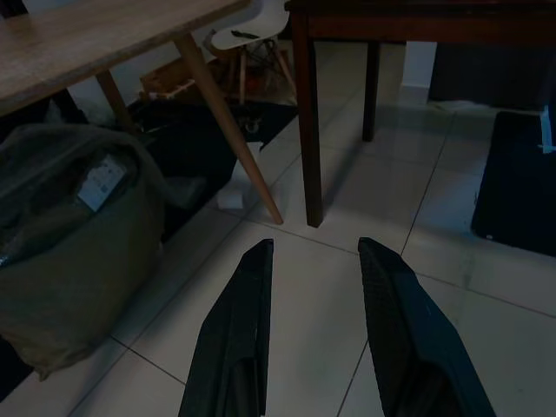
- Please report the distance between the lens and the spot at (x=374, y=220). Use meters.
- around 1.104 meters
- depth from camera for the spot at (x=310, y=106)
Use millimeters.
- around 869 millimeters
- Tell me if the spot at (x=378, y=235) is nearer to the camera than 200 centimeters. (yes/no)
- yes
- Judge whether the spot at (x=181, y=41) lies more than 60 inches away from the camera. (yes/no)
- no
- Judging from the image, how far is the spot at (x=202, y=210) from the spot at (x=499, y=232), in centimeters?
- around 93.3 centimeters
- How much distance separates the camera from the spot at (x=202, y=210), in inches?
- around 49.2 inches
